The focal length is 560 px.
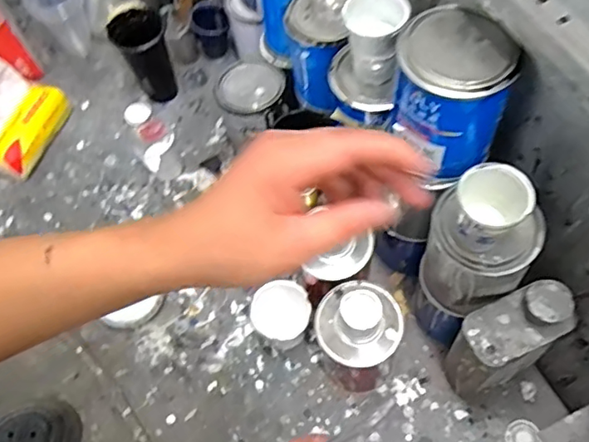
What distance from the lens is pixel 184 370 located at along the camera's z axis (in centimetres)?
76.9

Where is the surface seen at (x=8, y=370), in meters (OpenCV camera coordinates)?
(-0.391, 0.205, 0.794)

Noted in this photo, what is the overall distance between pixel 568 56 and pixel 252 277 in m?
0.274

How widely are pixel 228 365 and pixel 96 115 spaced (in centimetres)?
51.5

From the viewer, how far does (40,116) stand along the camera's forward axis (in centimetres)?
95.2

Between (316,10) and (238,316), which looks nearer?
(316,10)

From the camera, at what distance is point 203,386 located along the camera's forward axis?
2.483ft

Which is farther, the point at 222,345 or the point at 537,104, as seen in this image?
the point at 222,345

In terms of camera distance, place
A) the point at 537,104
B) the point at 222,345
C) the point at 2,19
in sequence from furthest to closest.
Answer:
the point at 2,19 → the point at 222,345 → the point at 537,104

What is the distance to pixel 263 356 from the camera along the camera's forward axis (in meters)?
0.761

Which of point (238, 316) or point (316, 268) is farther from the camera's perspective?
point (238, 316)

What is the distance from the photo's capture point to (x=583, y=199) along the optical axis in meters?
0.493

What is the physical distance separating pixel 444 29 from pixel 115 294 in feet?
1.156

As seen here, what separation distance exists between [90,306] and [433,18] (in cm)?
36.8

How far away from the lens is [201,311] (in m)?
0.806

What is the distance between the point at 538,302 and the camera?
0.547 m

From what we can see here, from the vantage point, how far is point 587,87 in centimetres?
38.5

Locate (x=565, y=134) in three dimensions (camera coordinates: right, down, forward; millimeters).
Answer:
(240, -77, 480)

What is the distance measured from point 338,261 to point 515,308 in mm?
206

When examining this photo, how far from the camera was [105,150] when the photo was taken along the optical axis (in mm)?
971

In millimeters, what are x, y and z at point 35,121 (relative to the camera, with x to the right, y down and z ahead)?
(-424, -163, 947)

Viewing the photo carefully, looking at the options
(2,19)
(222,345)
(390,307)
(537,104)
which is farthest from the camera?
(2,19)

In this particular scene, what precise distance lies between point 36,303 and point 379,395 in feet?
1.657
